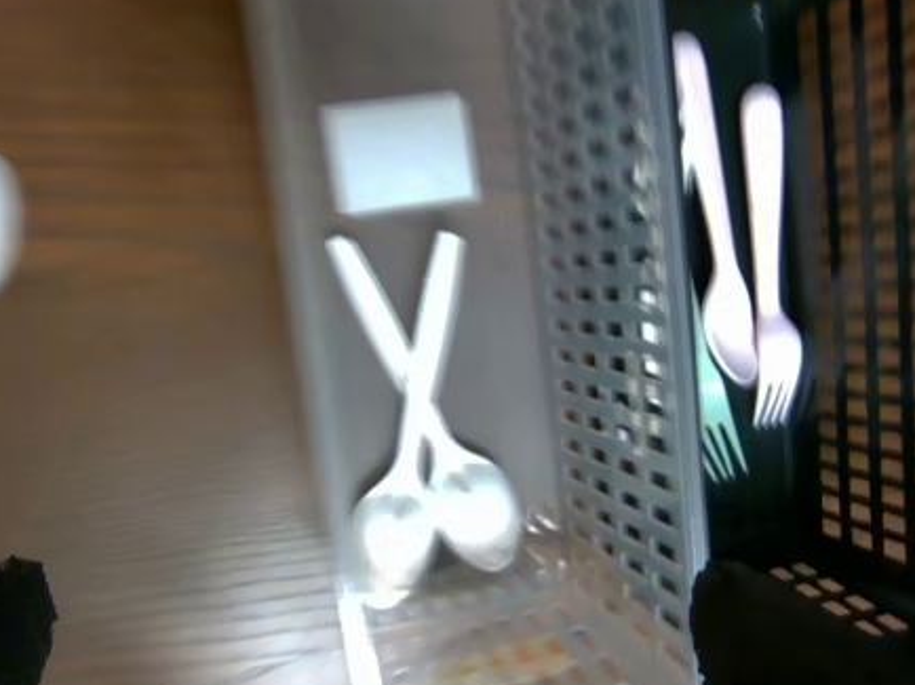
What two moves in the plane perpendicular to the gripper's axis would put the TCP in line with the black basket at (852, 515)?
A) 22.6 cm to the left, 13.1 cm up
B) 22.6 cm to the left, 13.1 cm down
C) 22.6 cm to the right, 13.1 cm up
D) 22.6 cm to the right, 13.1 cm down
D)
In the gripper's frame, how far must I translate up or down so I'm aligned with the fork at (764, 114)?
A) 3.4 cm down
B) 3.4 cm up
B)
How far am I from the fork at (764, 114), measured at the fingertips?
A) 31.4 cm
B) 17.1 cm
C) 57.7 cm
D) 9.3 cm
A)
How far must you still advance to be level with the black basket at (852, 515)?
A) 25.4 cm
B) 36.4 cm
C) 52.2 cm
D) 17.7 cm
D)
